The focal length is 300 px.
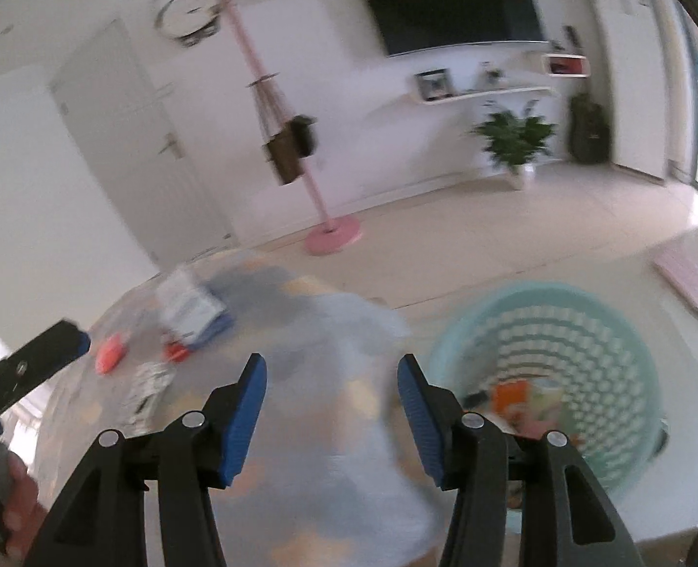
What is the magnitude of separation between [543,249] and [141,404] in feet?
4.913

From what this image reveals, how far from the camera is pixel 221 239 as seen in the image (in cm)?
203.6

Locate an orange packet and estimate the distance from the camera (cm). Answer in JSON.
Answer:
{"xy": [511, 397], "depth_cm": 34.7}

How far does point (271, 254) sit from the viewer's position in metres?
1.907

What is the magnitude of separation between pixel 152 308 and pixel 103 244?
1.964 m

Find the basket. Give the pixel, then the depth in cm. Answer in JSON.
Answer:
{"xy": [551, 295], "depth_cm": 29.7}

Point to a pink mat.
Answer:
(687, 275)

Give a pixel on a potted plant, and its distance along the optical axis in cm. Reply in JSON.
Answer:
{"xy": [514, 138], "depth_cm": 132.3}

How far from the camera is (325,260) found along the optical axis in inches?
65.29

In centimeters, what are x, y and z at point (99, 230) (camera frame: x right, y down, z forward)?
(-180.3, -39.9, 160.8)

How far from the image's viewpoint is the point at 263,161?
5.514 ft

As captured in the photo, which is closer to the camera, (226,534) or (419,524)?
(226,534)

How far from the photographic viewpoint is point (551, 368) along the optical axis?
34.8 cm

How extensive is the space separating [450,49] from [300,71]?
2.823 feet

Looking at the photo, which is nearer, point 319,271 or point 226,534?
point 226,534

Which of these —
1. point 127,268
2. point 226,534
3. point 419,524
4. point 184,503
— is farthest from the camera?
point 127,268

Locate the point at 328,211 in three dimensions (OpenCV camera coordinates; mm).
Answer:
(-128, -469, 1927)

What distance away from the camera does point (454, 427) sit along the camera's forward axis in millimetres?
75

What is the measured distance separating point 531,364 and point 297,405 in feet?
1.099

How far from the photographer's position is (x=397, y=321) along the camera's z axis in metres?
0.333

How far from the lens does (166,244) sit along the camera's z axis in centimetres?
202.4

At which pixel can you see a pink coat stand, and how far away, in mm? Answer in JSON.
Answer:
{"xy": [330, 231], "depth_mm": 1810}
